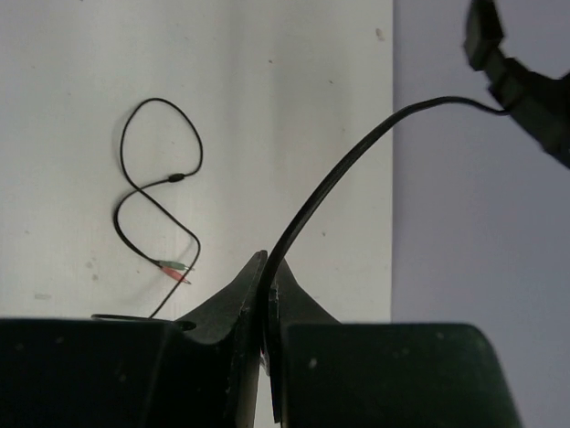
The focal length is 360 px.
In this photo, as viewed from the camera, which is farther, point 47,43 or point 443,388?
point 47,43

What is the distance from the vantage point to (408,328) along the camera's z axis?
0.03 meters

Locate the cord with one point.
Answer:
(338, 178)

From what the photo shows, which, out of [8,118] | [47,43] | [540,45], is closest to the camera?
[8,118]

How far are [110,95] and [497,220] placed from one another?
641mm

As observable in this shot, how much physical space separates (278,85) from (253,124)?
0.292 ft

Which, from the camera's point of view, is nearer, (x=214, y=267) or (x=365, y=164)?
(x=214, y=267)

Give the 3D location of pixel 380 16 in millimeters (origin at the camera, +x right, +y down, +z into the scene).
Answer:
(210, -434, 787)

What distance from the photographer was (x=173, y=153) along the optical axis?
1.525 ft

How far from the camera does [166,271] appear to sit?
0.45 meters

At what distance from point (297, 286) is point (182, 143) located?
1.351 ft

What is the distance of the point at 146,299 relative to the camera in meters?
0.43

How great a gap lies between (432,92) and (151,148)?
58.8cm

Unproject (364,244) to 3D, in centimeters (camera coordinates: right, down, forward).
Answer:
(16.1, 6.2, 72.1)

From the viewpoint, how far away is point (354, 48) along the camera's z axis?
0.72 meters

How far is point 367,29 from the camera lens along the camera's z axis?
0.76m

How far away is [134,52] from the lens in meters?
0.44

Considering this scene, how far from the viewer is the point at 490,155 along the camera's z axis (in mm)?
653
